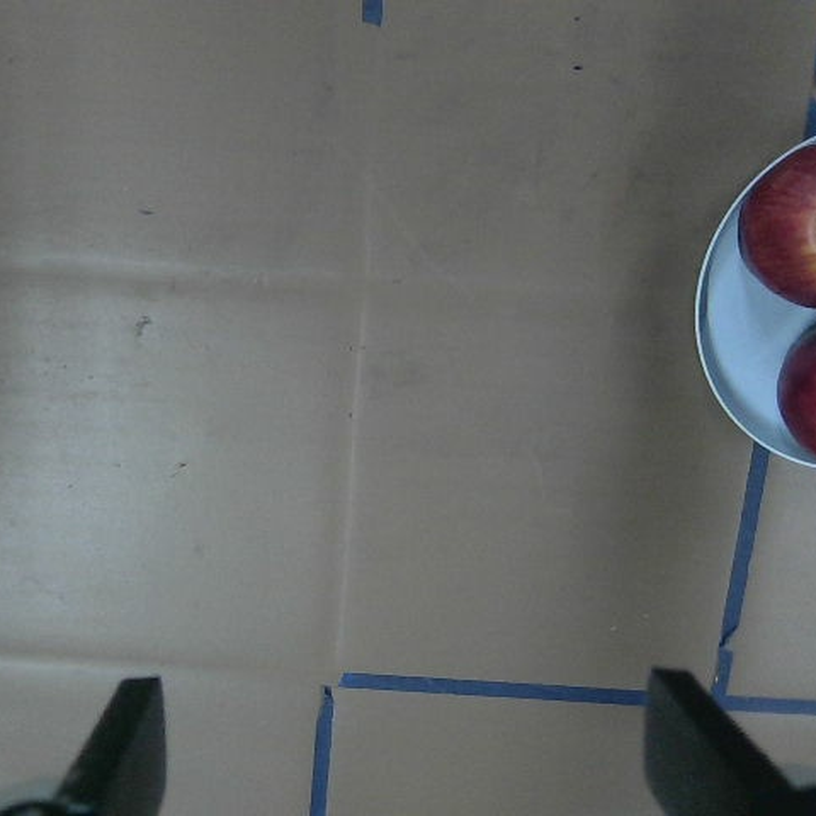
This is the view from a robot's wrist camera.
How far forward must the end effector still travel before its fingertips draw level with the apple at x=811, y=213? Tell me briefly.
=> The apple at x=811, y=213: 20.6 centimetres.
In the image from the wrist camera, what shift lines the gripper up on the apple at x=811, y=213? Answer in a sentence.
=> Jog 19.6 centimetres right and 12.5 centimetres up.
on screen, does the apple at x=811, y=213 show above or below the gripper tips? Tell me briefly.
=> The apple at x=811, y=213 appears above the gripper tips in the camera image.
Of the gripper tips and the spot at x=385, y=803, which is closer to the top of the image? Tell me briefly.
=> The gripper tips are nearer the top of the image than the spot at x=385, y=803.
